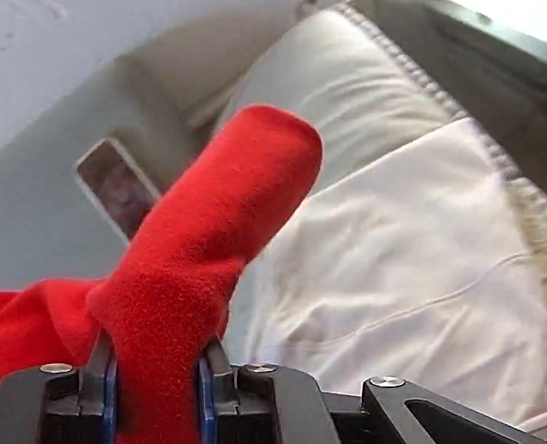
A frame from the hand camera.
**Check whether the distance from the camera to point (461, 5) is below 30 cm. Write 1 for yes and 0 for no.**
0

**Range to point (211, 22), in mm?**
870 mm

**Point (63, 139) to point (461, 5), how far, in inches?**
23.7 in

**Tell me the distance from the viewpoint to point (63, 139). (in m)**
0.801 m

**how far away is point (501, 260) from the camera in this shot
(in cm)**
32.8 cm

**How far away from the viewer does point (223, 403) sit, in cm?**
9.9 cm

